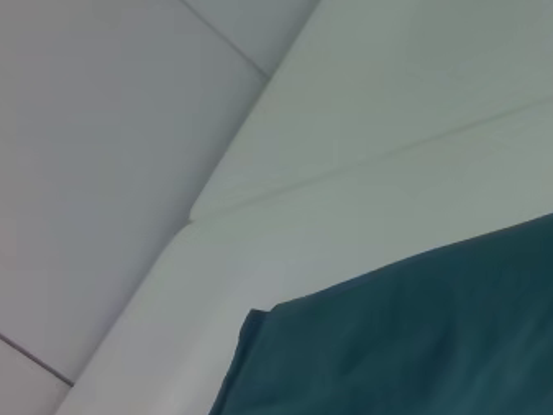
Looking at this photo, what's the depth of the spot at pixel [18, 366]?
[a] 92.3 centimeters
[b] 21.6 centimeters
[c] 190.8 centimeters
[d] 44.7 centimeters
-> [a] 92.3 centimeters
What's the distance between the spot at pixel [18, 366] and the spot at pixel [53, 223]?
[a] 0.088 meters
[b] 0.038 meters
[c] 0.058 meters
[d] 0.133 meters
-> [d] 0.133 meters
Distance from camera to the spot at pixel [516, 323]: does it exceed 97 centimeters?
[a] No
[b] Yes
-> [a] No
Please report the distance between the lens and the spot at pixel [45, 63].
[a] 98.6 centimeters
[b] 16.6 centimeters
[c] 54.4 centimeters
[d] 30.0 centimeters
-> [a] 98.6 centimeters
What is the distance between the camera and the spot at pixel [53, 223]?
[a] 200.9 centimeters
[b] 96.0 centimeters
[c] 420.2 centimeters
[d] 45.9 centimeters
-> [b] 96.0 centimeters
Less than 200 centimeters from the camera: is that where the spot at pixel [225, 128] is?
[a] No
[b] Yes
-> [b] Yes
